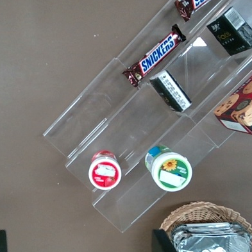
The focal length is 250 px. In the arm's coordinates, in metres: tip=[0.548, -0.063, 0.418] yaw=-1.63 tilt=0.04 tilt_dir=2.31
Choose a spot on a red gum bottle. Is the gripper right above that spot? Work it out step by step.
Red gum bottle: pixel (104, 171)
Where the gripper would land: (97, 141)
Gap right in the picture ≈ 0.016 m
Gap up in the picture ≈ -0.028 m
Picture right, in the arm's axes = (cos(yaw), sin(yaw)) = (cos(-1.63), sin(-1.63)) = (-0.059, -0.998)
Picture up, in the arm's axes = (-sin(yaw), cos(yaw)) = (0.998, -0.059)
Move = gap right · picture right + gap up · picture up = 0.016 · (-0.059, -0.998) + (-0.028) · (0.998, -0.059) = (-0.029, -0.014) m
New position = tip + move = (0.548, -0.063) + (-0.029, -0.014) = (0.519, -0.077) m
Distance to move = √((-0.029)² + (-0.014)²) = 0.032 m
Lined up (within 0.02 m)? 0.032 ≥ 0.02, so no
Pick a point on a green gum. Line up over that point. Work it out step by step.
Green gum: pixel (169, 168)
Where the gripper would land: (97, 141)
Gap right in the picture ≈ 0.108 m
Gap up in the picture ≈ -0.010 m
Picture right, in the arm's axes = (cos(yaw), sin(yaw)) = (cos(-1.63), sin(-1.63)) = (-0.059, -0.998)
Picture up, in the arm's axes = (-sin(yaw), cos(yaw)) = (0.998, -0.059)
Move = gap right · picture right + gap up · picture up = 0.108 · (-0.059, -0.998) + (-0.010) · (0.998, -0.059) = (-0.016, -0.107) m
New position = tip + move = (0.548, -0.063) + (-0.016, -0.107) = (0.532, -0.170) m
Distance to move = √((-0.016)² + (-0.107)²) = 0.108 m
Lined up before the move (within 0.02 m)? 0.108 ≥ 0.02, so no
